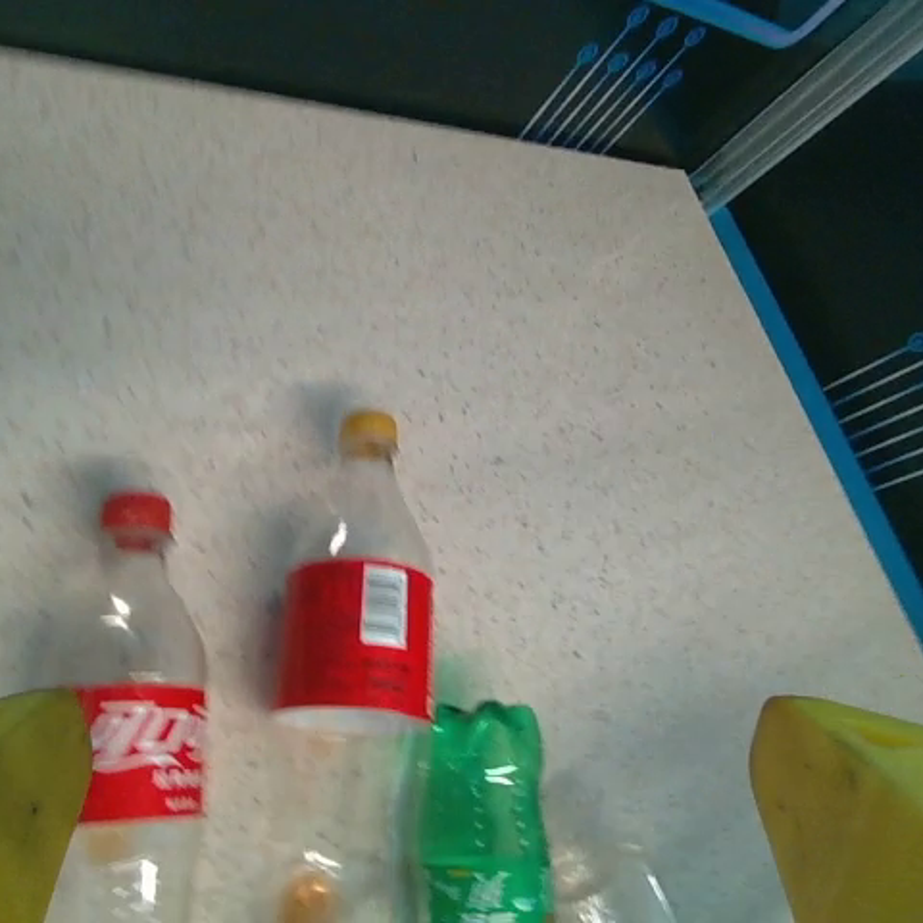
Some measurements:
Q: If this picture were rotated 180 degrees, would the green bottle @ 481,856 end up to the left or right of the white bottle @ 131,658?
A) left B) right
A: A
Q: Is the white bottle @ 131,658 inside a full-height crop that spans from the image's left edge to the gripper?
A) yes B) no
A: A
